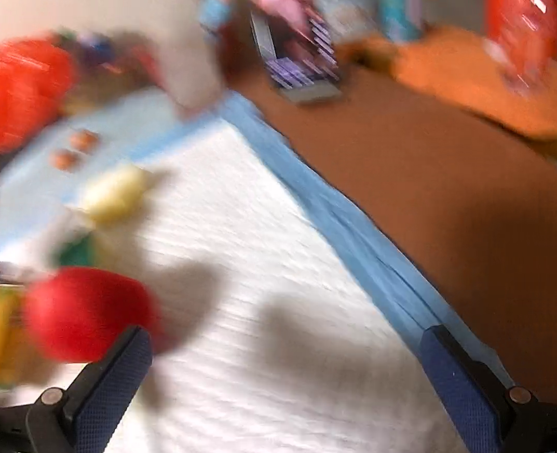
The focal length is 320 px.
[INFO] point (464, 251) z distance from camera (metres): 0.139
[INFO] more remote of point (218, 282) and point (516, 131): point (516, 131)
[INFO] farther object (point (448, 317) | point (109, 98)): point (109, 98)
